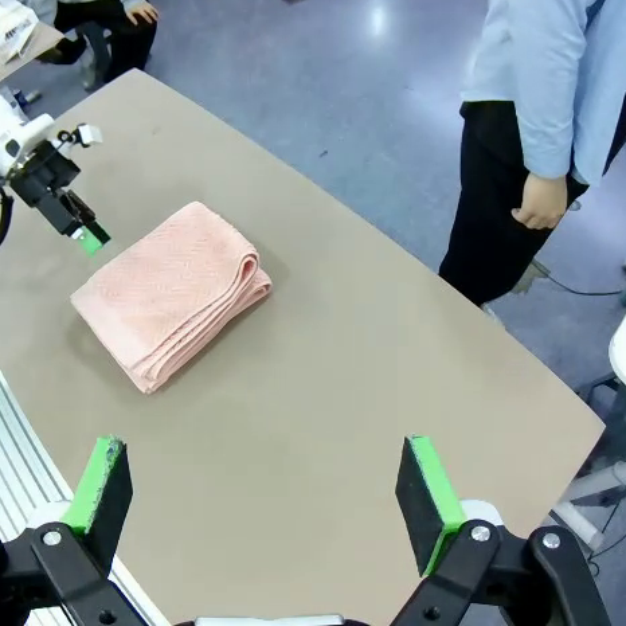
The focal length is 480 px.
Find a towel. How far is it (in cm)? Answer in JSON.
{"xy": [171, 293], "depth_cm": 66.7}
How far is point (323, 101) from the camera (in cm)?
216.0
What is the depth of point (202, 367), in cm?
66.9
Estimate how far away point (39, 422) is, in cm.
66.9
